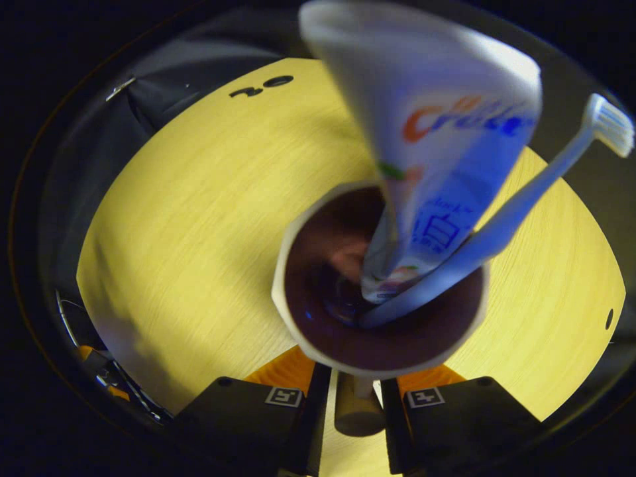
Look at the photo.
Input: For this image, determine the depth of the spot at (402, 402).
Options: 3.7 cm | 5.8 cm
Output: 5.8 cm
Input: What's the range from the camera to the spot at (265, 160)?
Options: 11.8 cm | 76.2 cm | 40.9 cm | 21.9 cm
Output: 21.9 cm
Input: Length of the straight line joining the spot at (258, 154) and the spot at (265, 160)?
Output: 1.7 cm.
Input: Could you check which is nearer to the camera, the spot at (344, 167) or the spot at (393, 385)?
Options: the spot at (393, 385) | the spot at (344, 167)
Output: the spot at (393, 385)
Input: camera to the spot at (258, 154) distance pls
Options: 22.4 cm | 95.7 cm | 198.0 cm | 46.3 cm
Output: 22.4 cm
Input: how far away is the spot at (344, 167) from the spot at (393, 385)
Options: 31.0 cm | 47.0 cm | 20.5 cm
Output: 20.5 cm
